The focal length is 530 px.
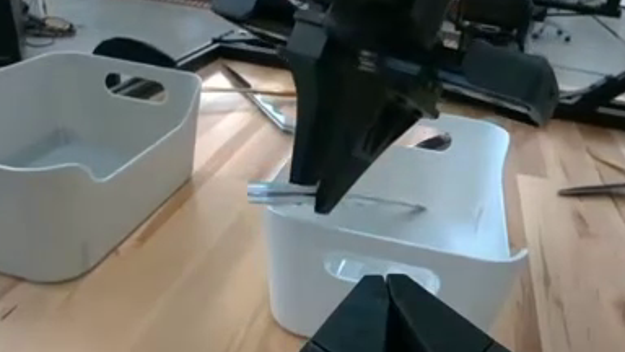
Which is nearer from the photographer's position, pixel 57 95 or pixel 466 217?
pixel 466 217

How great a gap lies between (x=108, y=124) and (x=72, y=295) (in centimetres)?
19.9

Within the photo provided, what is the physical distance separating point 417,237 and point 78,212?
235 millimetres

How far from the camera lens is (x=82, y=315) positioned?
0.300 meters

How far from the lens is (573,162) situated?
0.562 metres

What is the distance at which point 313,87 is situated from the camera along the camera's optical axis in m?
0.246

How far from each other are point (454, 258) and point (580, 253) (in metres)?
0.216

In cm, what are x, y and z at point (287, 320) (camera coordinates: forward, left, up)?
(29.4, 1.4, -8.1)

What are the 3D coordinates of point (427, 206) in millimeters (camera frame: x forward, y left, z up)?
(436, -96, -25)

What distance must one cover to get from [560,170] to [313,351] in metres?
0.540

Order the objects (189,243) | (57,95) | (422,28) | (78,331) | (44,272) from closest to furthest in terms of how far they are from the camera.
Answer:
(422,28)
(78,331)
(44,272)
(189,243)
(57,95)

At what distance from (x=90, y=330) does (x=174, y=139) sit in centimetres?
15.9

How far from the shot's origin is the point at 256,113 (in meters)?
0.607

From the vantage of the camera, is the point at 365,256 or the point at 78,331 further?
the point at 78,331

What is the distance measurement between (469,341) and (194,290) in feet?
0.905

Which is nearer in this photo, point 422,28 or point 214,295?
point 422,28

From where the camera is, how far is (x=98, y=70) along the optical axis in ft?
1.517

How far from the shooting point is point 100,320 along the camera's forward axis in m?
0.297

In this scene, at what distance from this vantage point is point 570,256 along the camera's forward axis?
394 millimetres

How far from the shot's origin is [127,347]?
281 millimetres

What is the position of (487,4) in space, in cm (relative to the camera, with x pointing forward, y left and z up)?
(63.8, -21.2, 20.7)

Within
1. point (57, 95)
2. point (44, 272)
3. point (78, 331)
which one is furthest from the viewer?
point (57, 95)

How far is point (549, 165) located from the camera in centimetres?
54.7
